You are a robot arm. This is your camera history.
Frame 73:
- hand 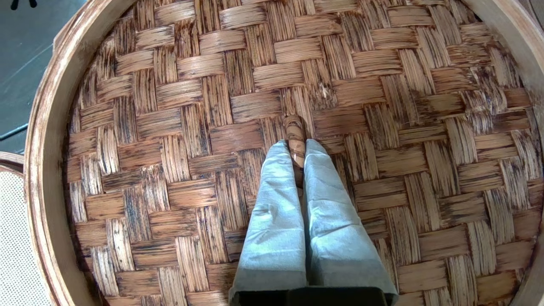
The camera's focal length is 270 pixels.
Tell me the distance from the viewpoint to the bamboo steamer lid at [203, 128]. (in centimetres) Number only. 14.3
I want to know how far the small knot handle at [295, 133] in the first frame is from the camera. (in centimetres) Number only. 13.5
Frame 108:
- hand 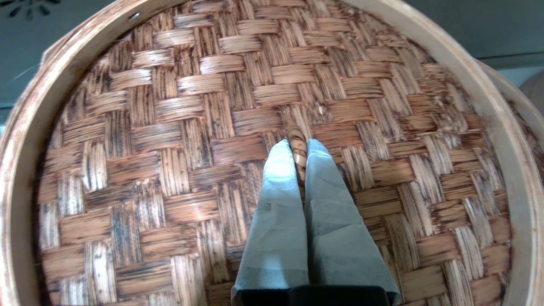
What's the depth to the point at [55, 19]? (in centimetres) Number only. 41.4
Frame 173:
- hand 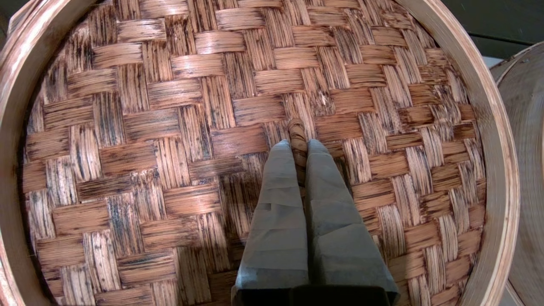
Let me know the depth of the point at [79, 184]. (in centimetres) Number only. 13.1
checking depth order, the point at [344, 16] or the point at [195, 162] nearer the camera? point at [195, 162]
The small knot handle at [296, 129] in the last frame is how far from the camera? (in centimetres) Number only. 14.4
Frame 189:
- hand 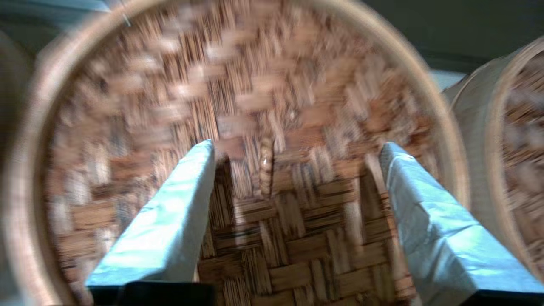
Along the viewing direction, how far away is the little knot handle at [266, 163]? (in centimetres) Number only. 17.4
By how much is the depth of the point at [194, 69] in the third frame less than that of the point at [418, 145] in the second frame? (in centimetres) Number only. 2.2
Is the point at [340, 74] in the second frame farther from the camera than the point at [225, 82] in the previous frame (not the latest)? yep
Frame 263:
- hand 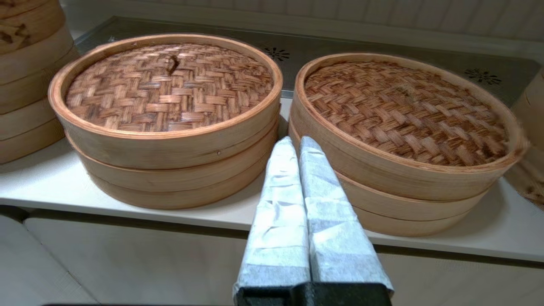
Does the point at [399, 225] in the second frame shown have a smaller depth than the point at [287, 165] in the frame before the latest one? yep
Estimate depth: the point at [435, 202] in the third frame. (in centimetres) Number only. 15.5
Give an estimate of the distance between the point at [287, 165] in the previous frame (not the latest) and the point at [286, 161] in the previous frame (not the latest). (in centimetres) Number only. 0.3
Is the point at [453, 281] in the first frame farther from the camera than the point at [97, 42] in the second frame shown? nope
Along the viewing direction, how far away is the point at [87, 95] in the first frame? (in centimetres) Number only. 14.9
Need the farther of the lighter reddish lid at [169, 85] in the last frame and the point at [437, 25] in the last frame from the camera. point at [437, 25] in the last frame
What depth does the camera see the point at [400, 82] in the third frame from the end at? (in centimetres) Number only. 15.9
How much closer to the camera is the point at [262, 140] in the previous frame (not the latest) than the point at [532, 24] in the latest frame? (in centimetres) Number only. 65.3
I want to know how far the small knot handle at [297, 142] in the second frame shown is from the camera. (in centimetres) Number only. 15.4
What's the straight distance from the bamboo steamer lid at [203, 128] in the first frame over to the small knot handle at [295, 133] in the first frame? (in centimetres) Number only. 4.8
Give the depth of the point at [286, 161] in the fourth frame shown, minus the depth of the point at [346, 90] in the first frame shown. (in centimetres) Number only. 3.6
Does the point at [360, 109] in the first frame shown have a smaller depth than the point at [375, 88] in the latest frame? yep
